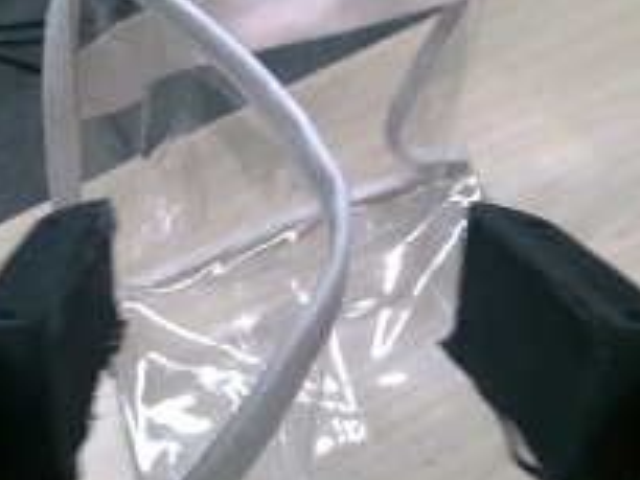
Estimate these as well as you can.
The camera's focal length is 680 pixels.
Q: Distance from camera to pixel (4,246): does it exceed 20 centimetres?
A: Yes
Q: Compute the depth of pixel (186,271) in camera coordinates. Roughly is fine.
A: Pixel (186,271) lies at roughly 34 centimetres from the camera.
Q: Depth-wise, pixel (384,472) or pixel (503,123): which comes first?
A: Of pixel (384,472) and pixel (503,123), the lower depth value goes to pixel (384,472).
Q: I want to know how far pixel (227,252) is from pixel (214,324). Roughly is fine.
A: The vector from pixel (227,252) to pixel (214,324) has a length of 4 centimetres.
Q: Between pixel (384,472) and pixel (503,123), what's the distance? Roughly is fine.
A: Going straight from pixel (384,472) to pixel (503,123) covers 19 centimetres.
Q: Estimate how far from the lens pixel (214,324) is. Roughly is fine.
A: Pixel (214,324) appears at a camera distance of 32 centimetres.
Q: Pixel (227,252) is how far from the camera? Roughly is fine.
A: The camera depth at pixel (227,252) is 34 centimetres.
